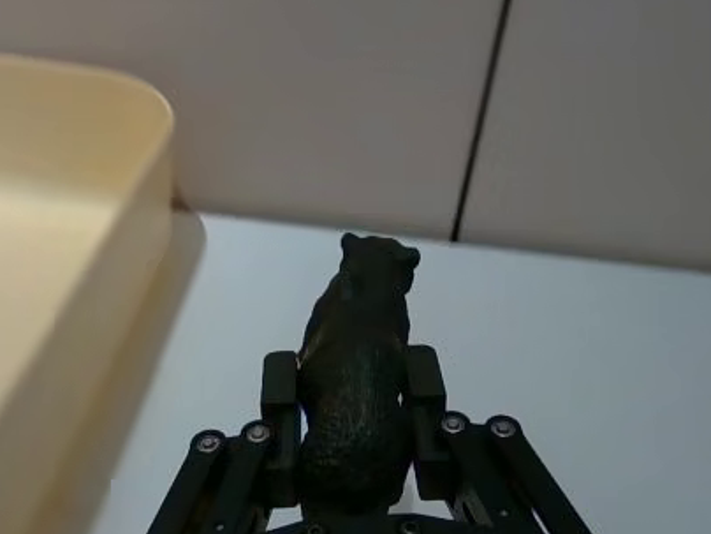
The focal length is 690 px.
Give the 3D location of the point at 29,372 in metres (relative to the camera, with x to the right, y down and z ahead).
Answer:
(-0.096, 0.031, 0.202)

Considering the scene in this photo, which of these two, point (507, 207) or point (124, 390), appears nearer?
point (124, 390)

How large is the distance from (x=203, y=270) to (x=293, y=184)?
0.240 feet

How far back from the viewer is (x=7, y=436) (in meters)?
0.197

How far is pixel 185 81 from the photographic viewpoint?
0.351m

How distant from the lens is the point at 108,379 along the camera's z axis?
0.299 m

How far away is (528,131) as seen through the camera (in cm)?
36.1

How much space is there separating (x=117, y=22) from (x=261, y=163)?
0.340ft

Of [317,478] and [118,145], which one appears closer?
[317,478]

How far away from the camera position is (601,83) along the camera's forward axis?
0.341 m

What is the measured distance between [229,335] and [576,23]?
0.719ft

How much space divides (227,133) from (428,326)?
148 mm

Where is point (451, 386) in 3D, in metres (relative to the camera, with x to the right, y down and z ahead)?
(0.044, 0.054, 0.322)

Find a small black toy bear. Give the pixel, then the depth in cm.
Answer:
(356, 363), 16.1 cm

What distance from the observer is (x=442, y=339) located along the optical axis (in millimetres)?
342

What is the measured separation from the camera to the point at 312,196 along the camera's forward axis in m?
0.394

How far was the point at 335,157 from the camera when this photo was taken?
37.7cm

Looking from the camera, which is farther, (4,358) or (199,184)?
(199,184)
